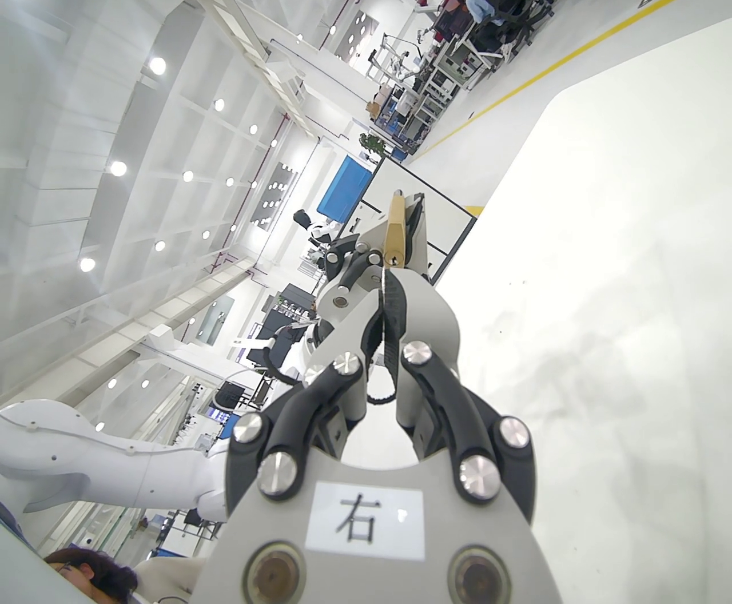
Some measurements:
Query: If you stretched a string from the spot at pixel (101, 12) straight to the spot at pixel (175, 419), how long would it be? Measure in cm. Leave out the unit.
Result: 584.6
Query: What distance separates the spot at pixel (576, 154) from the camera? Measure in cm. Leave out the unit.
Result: 36.2
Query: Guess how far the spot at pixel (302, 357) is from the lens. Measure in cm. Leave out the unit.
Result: 27.1
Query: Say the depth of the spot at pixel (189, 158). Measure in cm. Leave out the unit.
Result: 410.0
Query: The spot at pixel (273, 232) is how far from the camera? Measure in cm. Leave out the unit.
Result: 599.4
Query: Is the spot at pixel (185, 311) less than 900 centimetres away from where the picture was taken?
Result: yep
